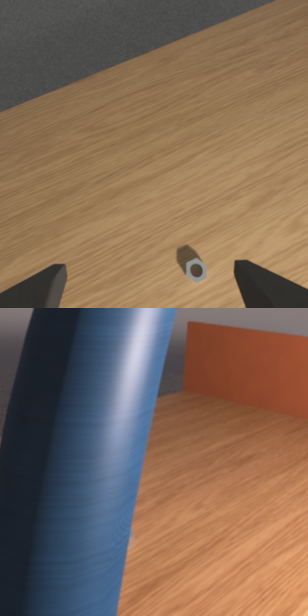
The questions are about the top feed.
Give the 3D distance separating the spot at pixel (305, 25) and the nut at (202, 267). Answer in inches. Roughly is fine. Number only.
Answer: 28
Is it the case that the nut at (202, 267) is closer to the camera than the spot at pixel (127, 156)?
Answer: Yes
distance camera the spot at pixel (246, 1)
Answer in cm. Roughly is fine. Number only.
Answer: 222
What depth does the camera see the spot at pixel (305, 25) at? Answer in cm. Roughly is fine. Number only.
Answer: 66
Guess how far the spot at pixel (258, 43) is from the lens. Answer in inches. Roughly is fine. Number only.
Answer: 25
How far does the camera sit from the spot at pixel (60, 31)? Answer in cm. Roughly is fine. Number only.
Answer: 226
